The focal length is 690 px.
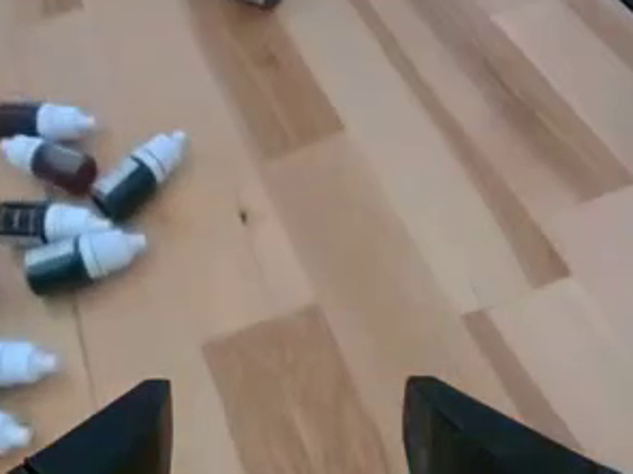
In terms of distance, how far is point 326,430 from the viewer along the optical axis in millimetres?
230

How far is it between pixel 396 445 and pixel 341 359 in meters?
0.036

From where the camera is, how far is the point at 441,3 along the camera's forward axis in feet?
1.159

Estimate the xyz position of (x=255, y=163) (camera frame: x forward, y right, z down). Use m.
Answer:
(0.301, -0.027, -0.031)

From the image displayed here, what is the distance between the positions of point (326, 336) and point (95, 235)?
0.320 ft

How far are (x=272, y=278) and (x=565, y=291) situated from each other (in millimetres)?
105

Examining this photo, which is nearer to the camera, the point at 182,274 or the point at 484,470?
the point at 484,470

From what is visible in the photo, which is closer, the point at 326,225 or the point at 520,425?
the point at 520,425

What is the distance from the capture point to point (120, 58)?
34.9 centimetres

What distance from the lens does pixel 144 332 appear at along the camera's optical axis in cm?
25.6

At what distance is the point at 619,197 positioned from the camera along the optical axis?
0.279 meters

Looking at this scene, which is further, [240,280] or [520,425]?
[240,280]

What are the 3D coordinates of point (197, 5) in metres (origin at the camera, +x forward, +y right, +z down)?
(0.368, -0.063, -0.121)

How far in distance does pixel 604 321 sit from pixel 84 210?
0.197 meters

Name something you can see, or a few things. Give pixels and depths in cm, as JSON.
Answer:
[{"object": "narrow white cap", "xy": [37, 359], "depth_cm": 23.7}]

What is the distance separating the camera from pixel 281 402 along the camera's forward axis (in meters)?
0.236

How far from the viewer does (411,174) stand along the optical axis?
29.2 centimetres

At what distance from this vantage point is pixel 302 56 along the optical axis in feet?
1.112
